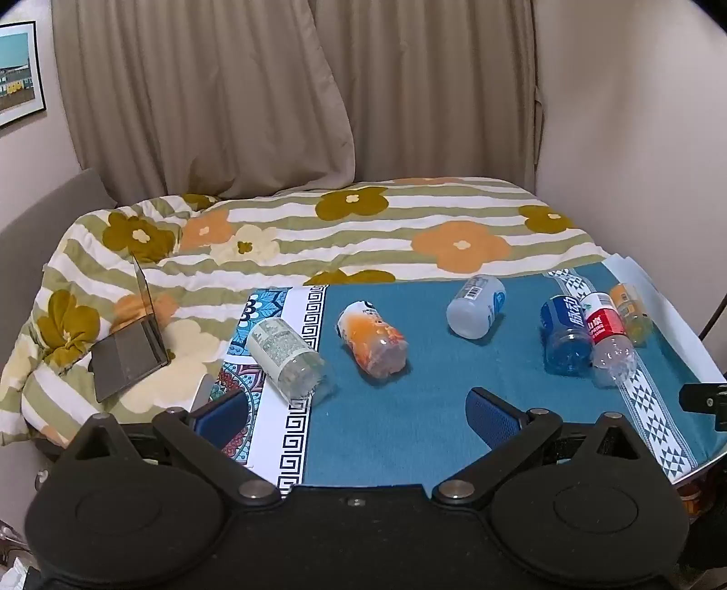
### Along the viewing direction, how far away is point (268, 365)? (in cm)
36.7cm

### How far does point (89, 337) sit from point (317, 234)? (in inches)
31.3in

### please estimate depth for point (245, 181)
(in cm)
144.9cm

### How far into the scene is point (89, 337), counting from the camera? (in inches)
30.0in

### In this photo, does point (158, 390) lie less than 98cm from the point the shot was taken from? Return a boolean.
True

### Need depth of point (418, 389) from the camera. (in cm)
38.2cm

